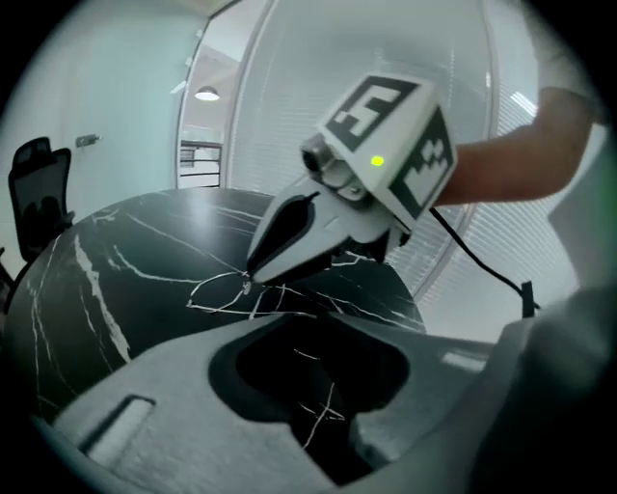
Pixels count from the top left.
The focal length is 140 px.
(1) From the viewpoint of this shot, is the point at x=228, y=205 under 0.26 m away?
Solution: Nope
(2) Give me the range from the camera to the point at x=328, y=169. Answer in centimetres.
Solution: 11.2 cm
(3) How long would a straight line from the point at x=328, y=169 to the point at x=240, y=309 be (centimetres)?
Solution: 16.5 cm
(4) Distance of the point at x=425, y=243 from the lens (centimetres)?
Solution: 45.0 cm
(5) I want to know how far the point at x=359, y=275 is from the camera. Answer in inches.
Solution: 9.8 in
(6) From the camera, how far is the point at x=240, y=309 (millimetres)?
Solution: 143 mm
